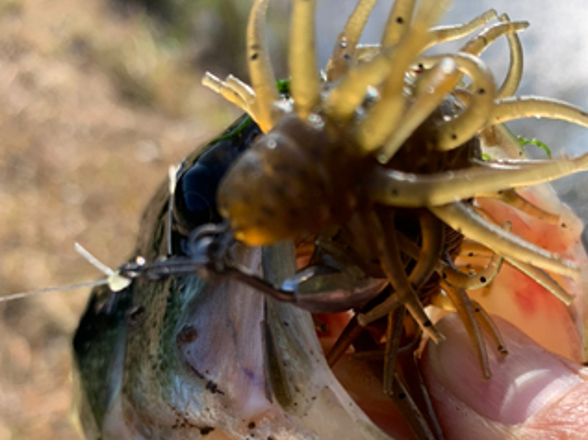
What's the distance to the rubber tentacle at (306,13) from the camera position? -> 14.1cm.
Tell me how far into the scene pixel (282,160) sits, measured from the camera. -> 14.3cm.
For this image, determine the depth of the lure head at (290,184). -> 14.3cm.
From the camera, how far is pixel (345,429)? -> 17.7cm.
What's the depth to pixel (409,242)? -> 15.4cm.
